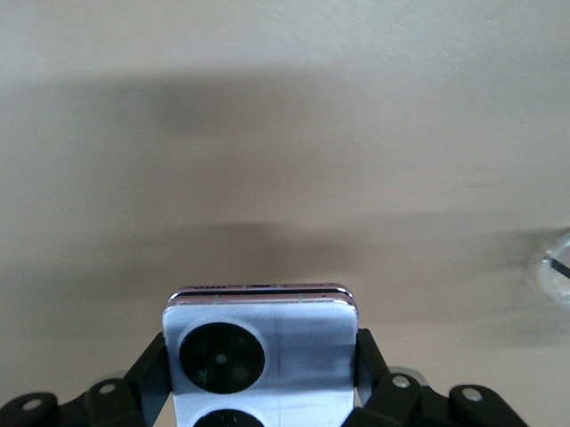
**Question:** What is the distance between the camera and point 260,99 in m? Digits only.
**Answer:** 0.193

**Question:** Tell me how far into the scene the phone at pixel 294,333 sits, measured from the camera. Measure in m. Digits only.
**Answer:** 0.125

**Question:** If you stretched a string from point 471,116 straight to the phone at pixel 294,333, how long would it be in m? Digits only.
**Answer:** 0.160

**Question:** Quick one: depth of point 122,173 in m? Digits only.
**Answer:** 0.211

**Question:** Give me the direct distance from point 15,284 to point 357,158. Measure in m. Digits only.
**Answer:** 0.252

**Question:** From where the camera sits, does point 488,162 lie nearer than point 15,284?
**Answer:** yes

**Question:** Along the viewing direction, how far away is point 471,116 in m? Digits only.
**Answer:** 0.196

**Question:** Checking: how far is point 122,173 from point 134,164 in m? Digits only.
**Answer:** 0.010

